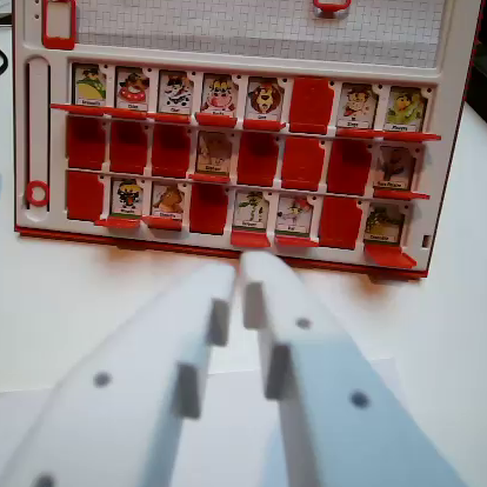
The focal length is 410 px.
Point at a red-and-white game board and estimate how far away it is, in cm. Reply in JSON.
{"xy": [239, 26], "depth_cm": 27.2}
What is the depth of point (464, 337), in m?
0.274
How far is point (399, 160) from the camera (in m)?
0.282
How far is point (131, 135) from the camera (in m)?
0.294
